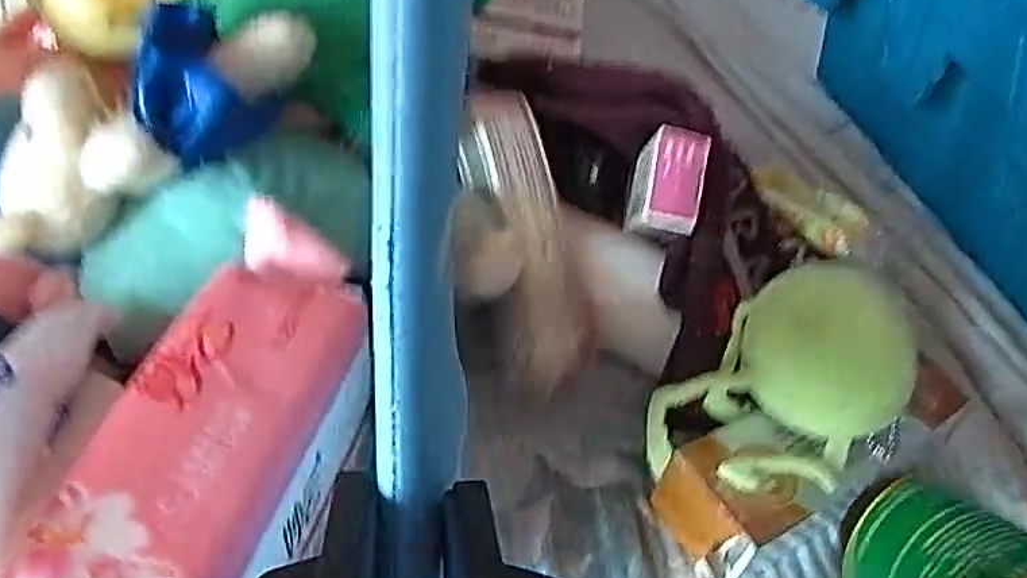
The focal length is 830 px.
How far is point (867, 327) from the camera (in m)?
0.235
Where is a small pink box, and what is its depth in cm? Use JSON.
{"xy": [671, 165], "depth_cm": 25.2}
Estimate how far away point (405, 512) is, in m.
0.110
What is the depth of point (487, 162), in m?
0.297
